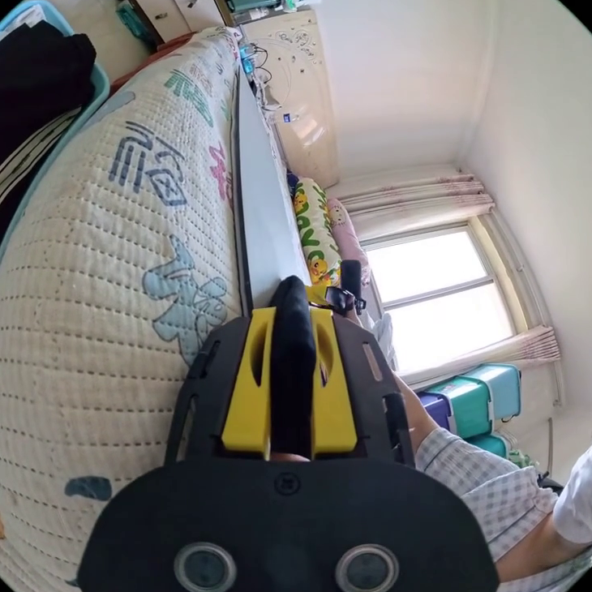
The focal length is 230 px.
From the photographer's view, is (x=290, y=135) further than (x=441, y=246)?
No

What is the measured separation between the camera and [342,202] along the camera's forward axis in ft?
7.82

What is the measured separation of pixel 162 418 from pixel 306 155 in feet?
8.42

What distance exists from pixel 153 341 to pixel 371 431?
0.10 meters

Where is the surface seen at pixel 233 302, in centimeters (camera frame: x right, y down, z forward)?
(-5.2, 0.6, 18.4)

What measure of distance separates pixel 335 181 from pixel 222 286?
282.3cm

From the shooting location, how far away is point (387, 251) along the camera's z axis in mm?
2489

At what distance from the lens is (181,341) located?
0.11m

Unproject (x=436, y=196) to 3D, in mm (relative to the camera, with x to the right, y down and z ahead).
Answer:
(1634, -1162, 2211)

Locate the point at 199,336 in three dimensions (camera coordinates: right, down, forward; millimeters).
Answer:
(-56, 23, 123)

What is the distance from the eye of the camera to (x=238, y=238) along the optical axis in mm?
246

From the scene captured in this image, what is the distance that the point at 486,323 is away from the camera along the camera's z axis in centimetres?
191.7

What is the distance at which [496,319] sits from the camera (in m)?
1.90

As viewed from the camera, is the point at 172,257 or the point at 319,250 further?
the point at 319,250

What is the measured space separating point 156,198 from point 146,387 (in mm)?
113

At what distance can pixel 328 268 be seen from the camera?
159.4cm

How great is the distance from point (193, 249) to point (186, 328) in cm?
5.9

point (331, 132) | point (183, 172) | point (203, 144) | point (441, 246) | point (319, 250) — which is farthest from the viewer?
point (441, 246)

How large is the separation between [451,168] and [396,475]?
3592mm

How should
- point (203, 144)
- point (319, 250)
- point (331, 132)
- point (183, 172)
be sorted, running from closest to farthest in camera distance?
point (183, 172)
point (203, 144)
point (319, 250)
point (331, 132)

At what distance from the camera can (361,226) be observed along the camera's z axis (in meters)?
2.30

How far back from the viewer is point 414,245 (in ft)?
8.02
